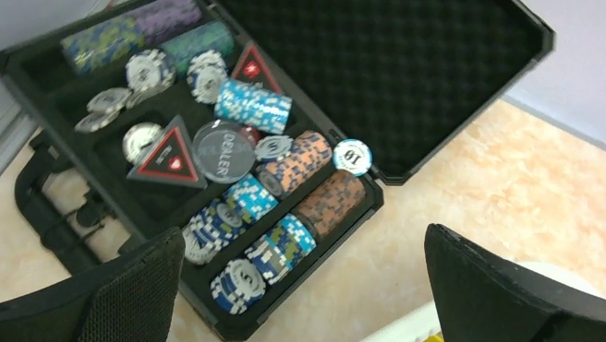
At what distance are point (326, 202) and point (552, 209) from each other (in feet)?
1.19

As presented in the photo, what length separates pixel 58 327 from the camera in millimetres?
72

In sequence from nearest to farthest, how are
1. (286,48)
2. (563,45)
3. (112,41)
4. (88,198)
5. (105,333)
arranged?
(105,333), (88,198), (112,41), (286,48), (563,45)

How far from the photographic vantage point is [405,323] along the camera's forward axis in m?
0.25

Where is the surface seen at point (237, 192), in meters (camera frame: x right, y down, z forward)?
(-0.057, 0.019, 0.349)

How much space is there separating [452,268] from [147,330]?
0.09 metres

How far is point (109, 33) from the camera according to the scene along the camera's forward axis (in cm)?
38.1

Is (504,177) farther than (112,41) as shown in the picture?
Yes

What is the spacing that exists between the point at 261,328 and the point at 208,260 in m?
0.09

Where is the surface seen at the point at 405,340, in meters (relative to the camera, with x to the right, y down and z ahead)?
(0.065, 0.108, 0.249)

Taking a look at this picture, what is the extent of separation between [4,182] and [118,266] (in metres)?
0.34

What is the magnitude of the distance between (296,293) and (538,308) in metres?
0.33

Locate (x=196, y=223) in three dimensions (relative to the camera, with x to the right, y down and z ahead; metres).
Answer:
(-0.090, 0.045, 0.336)

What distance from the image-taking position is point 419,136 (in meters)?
0.41

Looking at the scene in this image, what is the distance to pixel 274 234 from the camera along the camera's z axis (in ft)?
1.13

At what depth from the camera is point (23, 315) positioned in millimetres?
67

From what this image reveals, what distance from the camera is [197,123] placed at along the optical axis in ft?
1.23

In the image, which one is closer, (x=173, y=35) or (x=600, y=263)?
(x=173, y=35)

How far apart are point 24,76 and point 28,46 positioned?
0.105 feet

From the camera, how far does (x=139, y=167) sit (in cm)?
35.4

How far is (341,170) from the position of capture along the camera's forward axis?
39.4 cm

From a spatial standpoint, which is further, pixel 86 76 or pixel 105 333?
pixel 86 76

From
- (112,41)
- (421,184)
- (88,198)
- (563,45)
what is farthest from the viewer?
(563,45)
